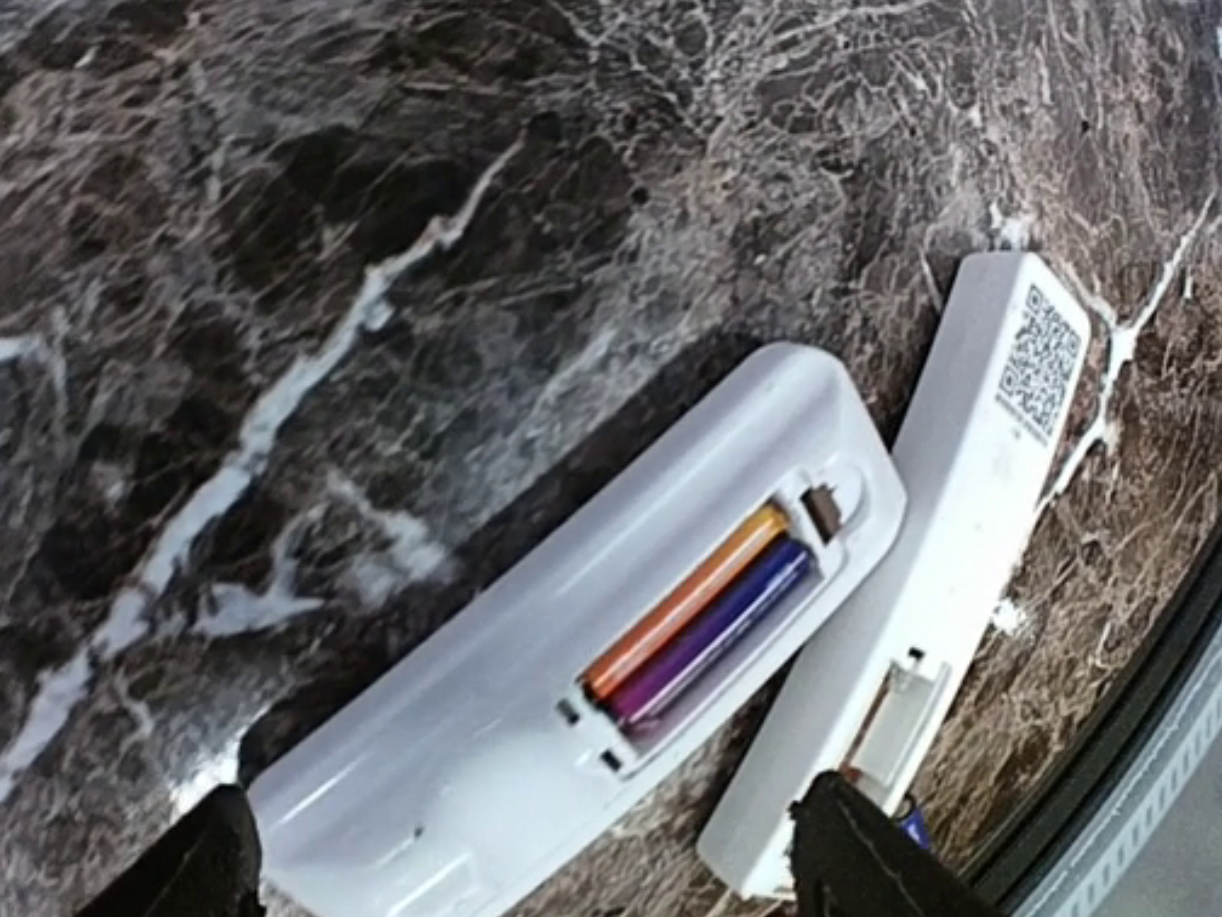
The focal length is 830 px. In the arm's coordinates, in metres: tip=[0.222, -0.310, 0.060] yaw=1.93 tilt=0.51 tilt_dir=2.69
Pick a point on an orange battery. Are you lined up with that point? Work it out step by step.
Orange battery: pixel (658, 627)
Where the gripper would land: (459, 732)
Gap right in the picture ~ 0.033 m
Gap up in the picture ~ 0.012 m
Picture right, in the arm's axes = (cos(yaw), sin(yaw)) = (cos(1.93), sin(1.93)) = (-0.352, 0.936)
Picture up, in the arm's axes = (-sin(yaw), cos(yaw)) = (-0.936, -0.352)
Move = gap right * picture right + gap up * picture up = 0.033 * (-0.352, 0.936) + 0.012 * (-0.936, -0.352) = (-0.023, 0.027) m
Goal = tip + move = (0.222, -0.310) + (-0.023, 0.027) = (0.199, -0.283) m
Distance to move = sqrt((-0.023)**2 + 0.027**2) = 0.035 m
Lined up (within 0.02 m)? 0.035 >= 0.02, so no
